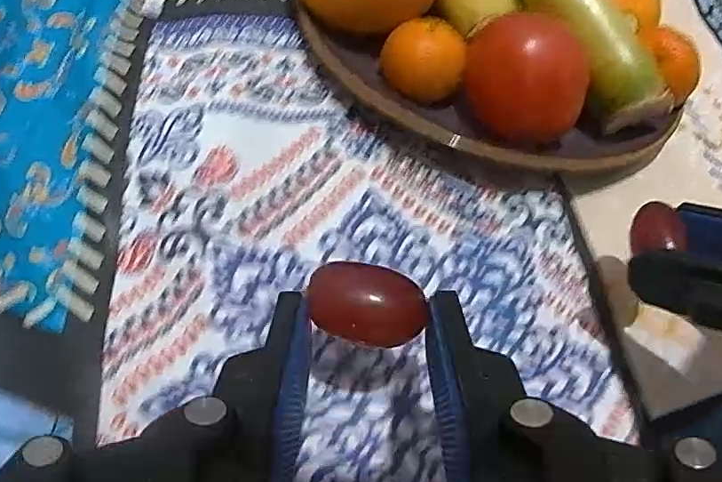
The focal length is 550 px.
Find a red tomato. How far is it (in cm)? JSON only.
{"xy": [526, 71], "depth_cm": 18.5}
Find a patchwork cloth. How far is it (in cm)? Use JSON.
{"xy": [27, 156], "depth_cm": 18.1}
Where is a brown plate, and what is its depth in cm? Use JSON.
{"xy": [353, 60], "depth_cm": 22.2}
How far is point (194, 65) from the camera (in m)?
0.214
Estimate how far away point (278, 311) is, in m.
0.114
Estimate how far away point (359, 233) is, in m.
0.185
